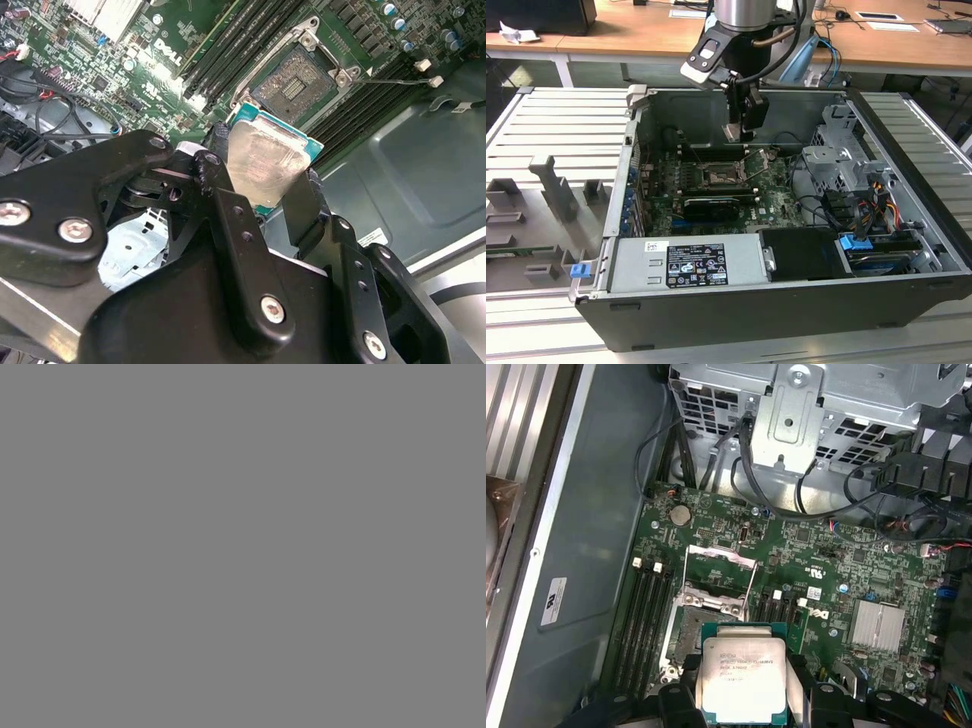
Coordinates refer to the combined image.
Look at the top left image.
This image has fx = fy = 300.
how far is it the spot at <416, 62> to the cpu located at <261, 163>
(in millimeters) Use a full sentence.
Taking depth into account, the spot at <416, 62> and the cpu located at <261, 163> are 185 millimetres apart.
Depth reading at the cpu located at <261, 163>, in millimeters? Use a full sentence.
The camera is separated from the cpu located at <261, 163> by 146 millimetres.
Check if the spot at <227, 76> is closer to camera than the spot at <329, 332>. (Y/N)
N
